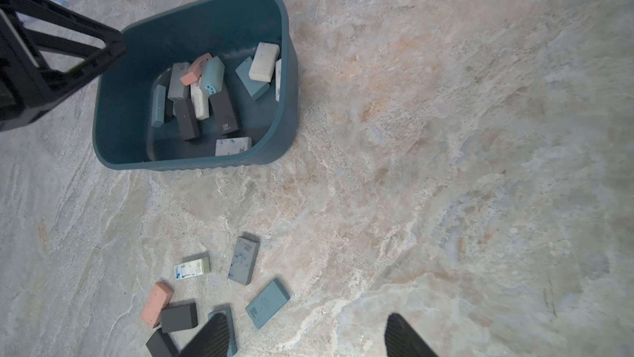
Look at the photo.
Question: Which way would you flick the blue eraser at (273, 298), left or right from the camera's view, to widen its gap to the dark grey eraser at (162, 348)?
(1) right (2) left
Answer: (1)

Question: If the photo were flipped horizontally, which side would the dark grey eraser at (162, 348) be on, left or right?
(1) right (2) left
Answer: (1)

Question: After img = np.fliplr(img), which side of the white eraser at (261, 70) is the pink eraser at (159, 296) on, right or left?
(1) left (2) right
Answer: (2)

Question: If the pink eraser at (159, 296) were pushed straight away from the blue eraser at (273, 298), which way would it move from the camera's view, left or right?
(1) left (2) right
Answer: (1)

Question: Suppose the picture is drawn on a screen starting at its top row. Which shows up first, the pink eraser at (159, 296) or the white eraser at (261, 70)?
(1) the pink eraser (2) the white eraser
Answer: (2)

